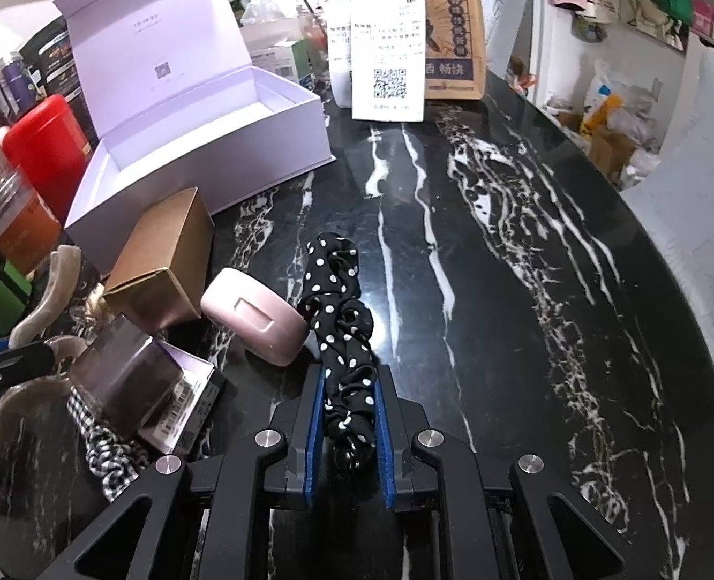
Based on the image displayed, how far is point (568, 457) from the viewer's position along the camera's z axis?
0.111m

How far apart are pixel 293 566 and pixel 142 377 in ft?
0.331

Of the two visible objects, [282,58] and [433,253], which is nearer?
[433,253]

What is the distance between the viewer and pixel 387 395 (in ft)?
0.310

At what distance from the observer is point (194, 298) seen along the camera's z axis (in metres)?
0.157

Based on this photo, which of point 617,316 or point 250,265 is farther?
point 250,265

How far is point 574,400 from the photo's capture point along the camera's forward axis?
0.125 meters

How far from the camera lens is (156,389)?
0.393 feet

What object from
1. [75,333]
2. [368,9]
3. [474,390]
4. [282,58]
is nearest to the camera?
[474,390]

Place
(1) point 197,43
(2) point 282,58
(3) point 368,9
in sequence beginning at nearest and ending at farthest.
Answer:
1. (3) point 368,9
2. (1) point 197,43
3. (2) point 282,58

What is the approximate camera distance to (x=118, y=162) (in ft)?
1.059

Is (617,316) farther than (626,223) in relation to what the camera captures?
No

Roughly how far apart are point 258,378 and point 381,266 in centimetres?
9.1

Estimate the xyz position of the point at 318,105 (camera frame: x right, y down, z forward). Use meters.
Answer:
(-0.029, -0.140, 0.221)

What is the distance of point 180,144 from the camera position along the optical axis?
0.336 meters

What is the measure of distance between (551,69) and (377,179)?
201.2 cm

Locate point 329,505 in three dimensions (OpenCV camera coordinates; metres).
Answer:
(-0.011, 0.089, 0.115)

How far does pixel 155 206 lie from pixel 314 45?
35.9 centimetres

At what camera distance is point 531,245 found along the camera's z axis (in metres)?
0.184

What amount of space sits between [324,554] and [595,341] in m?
0.165

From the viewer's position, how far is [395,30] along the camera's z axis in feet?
0.805

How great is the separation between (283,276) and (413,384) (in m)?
0.098

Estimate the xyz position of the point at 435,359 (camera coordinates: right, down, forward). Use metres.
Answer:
(0.037, 0.032, 0.150)
